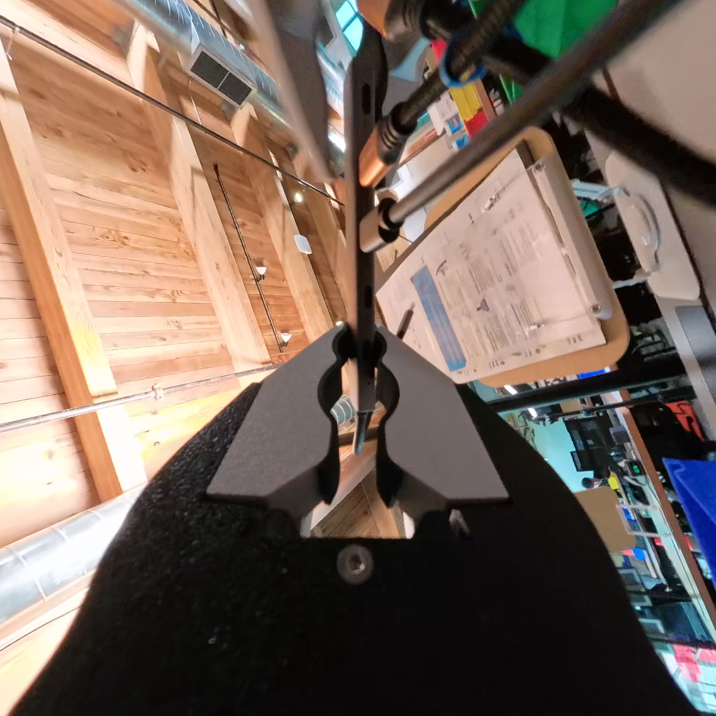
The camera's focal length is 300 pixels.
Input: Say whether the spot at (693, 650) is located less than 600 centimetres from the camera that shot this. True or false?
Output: True
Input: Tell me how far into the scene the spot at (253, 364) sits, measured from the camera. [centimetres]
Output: 284.8 centimetres
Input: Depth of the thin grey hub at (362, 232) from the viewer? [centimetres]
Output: 10.2 centimetres
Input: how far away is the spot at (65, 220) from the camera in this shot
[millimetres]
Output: 2216 millimetres
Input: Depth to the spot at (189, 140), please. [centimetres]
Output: 300.4 centimetres
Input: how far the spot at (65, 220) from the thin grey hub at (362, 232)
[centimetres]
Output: 317.4 centimetres
